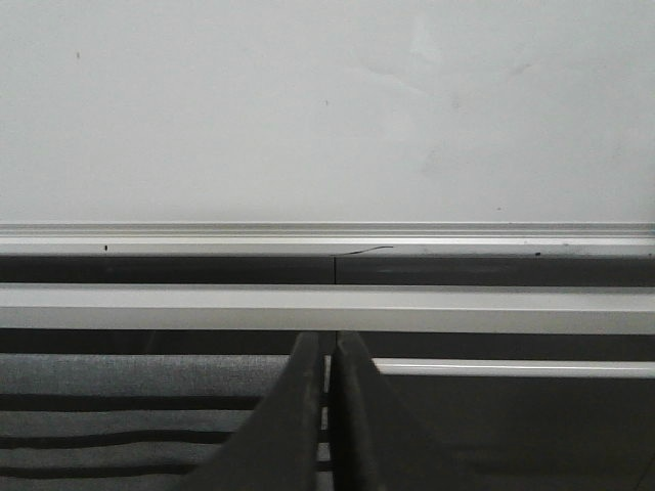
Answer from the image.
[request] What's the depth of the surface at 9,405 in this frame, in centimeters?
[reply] approx. 34.6 cm
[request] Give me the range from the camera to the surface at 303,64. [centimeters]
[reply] approx. 21.2 cm
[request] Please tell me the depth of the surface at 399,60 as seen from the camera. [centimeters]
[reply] approx. 20.9 cm
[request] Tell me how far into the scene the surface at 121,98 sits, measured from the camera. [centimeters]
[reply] approx. 22.6 cm
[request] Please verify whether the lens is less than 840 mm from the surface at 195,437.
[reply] yes
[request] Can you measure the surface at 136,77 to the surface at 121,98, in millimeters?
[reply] approx. 13 mm
